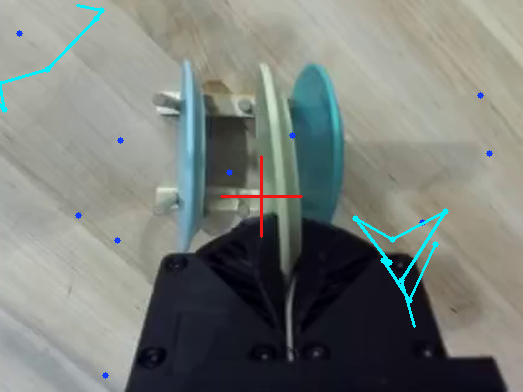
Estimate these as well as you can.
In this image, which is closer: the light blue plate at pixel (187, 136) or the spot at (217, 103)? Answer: light blue plate at pixel (187, 136)
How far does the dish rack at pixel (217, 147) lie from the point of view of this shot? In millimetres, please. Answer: 342
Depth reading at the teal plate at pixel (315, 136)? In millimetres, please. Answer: 243
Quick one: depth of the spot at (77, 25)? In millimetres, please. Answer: 327
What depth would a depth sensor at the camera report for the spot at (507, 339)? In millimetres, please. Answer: 371
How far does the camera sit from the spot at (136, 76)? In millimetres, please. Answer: 333
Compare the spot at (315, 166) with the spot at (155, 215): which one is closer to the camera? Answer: spot at (315, 166)
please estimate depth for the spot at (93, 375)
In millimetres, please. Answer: 364
